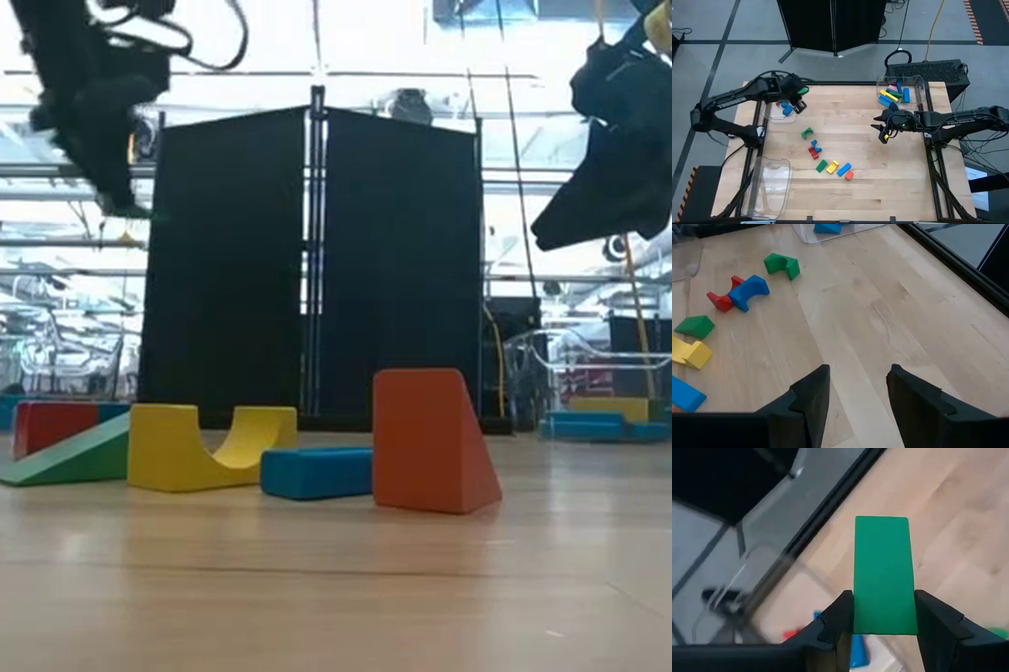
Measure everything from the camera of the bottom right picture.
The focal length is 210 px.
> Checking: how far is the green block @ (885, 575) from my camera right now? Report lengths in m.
Looks like 0.101m.
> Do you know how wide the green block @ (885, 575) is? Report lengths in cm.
Looks like 2.8cm.
